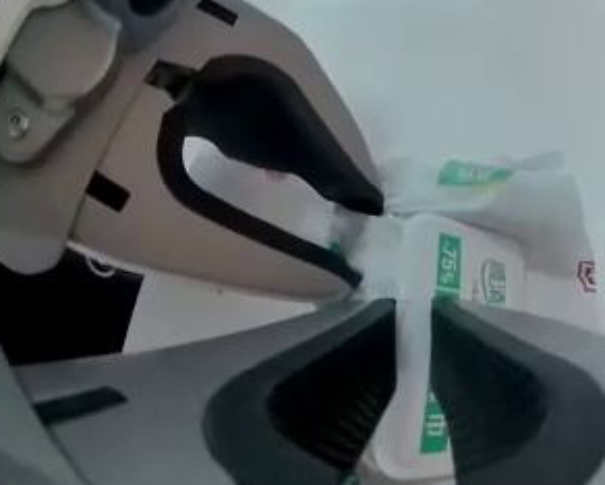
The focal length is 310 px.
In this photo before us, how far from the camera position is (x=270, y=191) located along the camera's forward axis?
0.576 feet

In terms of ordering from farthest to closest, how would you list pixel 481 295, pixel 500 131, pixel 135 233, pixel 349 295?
1. pixel 500 131
2. pixel 349 295
3. pixel 481 295
4. pixel 135 233

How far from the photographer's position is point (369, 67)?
194 mm

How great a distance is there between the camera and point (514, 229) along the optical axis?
0.12 meters

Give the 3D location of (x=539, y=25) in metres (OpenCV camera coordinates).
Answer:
(0.217, -0.200, 0.190)

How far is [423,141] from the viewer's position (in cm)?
17.3

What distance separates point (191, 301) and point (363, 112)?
0.14m

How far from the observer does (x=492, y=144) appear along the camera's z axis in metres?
0.17

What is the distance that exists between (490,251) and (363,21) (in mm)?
208

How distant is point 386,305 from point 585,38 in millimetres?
332

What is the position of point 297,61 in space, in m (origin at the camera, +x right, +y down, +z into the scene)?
(-0.005, -0.068, 0.109)

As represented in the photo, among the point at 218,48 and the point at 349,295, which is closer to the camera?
the point at 218,48

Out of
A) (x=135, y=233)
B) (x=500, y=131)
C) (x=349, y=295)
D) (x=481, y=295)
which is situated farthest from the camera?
(x=500, y=131)

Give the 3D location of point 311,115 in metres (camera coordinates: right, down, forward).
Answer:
(0.002, -0.047, 0.114)

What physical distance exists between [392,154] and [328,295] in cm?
9.7

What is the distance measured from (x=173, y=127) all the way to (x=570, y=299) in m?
0.17

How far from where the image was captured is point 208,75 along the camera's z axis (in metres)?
0.10

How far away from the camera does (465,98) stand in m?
0.18

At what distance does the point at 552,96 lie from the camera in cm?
16.8

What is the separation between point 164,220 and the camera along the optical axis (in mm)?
91

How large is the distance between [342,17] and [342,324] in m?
0.23

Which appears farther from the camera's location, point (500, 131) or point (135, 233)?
point (500, 131)

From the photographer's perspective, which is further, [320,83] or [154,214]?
[320,83]
